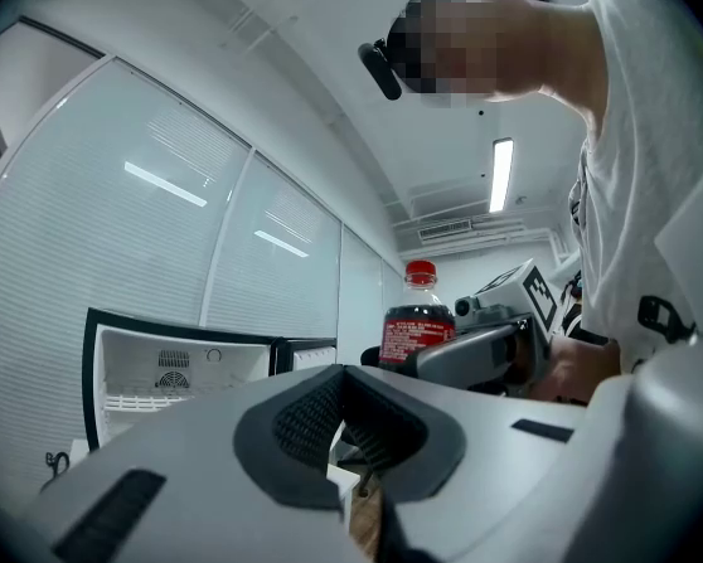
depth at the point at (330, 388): 0.09 meters
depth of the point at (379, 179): 2.52 meters
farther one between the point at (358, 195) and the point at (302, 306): the point at (358, 195)
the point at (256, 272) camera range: 1.01 meters
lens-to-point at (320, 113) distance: 1.68 meters
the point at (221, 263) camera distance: 0.83 meters
